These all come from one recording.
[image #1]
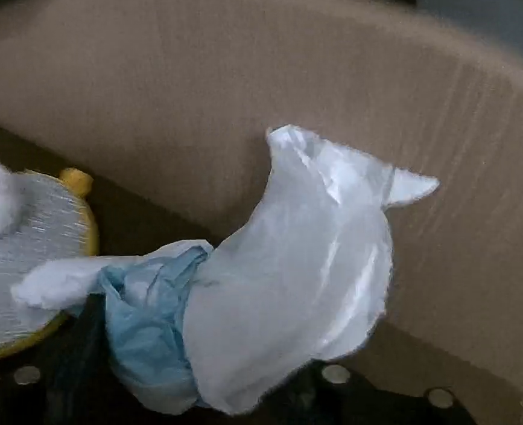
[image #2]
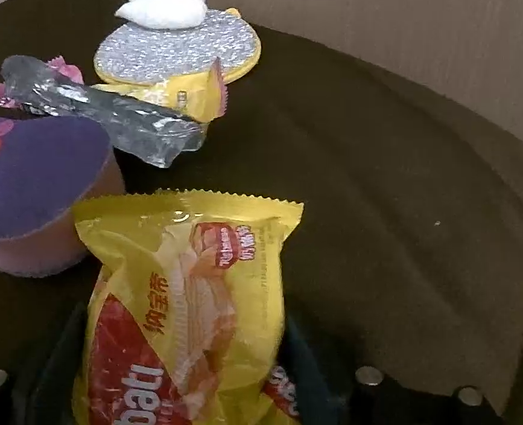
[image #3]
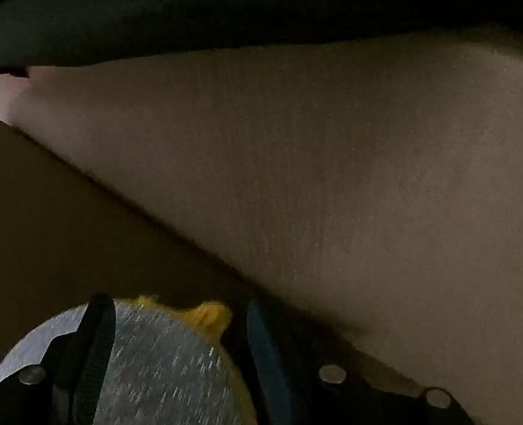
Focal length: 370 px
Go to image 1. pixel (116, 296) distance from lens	10 centimetres.
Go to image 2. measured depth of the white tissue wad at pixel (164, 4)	21 centimetres.
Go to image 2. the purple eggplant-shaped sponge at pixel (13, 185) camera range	11 centimetres.
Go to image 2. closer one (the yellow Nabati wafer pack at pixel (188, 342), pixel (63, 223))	The yellow Nabati wafer pack at pixel (188, 342).
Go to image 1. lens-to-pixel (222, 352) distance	9 centimetres.
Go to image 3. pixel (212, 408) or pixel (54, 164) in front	Pixel (212, 408).
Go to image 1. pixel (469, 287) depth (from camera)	11 centimetres.
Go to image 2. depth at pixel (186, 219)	10 centimetres.
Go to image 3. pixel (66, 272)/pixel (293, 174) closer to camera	Pixel (293, 174).
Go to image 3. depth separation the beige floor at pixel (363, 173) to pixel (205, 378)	3 centimetres.
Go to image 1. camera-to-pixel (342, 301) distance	9 centimetres.
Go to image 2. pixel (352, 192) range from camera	16 centimetres.
